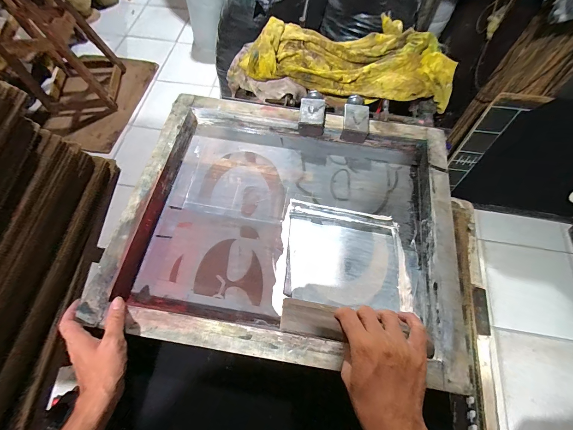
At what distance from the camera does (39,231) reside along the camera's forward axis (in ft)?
1.680

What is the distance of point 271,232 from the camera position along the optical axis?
482mm

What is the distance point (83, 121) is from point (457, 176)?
2.015 metres

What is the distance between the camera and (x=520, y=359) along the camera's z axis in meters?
1.053

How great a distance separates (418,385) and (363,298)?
169mm

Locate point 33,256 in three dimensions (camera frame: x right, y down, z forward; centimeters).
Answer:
(-50.1, 8.2, 51.0)

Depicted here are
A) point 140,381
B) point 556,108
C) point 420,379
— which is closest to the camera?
point 420,379

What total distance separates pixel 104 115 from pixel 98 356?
1.672m

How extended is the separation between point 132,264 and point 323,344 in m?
0.336

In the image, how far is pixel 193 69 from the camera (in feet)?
5.653

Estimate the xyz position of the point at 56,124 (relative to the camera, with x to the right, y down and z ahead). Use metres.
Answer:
(-1.298, -0.512, 1.452)

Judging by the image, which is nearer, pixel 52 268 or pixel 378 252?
pixel 378 252

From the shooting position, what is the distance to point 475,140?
997 mm

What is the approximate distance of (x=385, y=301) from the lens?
0.436 metres

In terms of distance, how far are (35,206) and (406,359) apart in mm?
681

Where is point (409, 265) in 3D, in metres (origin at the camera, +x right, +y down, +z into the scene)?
(0.224, 0.091, 0.467)

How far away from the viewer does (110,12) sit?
6.001ft

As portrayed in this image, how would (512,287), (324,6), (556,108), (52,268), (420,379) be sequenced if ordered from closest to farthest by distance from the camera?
(420,379), (52,268), (556,108), (324,6), (512,287)

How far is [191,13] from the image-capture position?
155.4cm

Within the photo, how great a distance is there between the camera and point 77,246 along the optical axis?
23.41 inches

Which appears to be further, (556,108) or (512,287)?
(512,287)

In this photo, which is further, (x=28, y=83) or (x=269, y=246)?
(x=28, y=83)

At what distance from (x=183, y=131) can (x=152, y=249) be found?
25.1 centimetres
